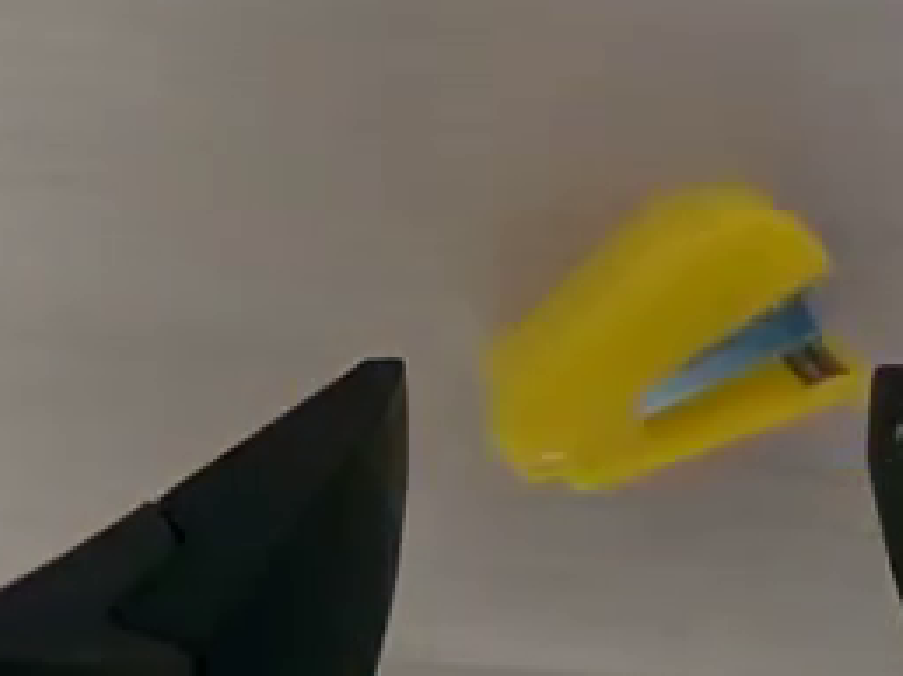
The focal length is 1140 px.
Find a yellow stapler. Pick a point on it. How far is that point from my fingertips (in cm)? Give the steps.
Where the fingertips would meet: pixel (655, 414), depth ≈ 10.9 cm
Yellow stapler: pixel (656, 338), depth ≈ 11.8 cm
Forward = object depth − fingertip depth = 11.8 − 10.9 = 0.9 cm
Right of the fingertips ≈ 0.1 cm
Down from the fingertips ≈ -0.6 cm
Straight-line distance = √(forward² + right² + down²) = √(0.9² + 0.1² + (-0.6)²) = 1.1 cm
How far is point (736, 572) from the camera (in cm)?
14.0
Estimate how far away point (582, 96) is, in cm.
12.8
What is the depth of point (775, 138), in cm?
13.0
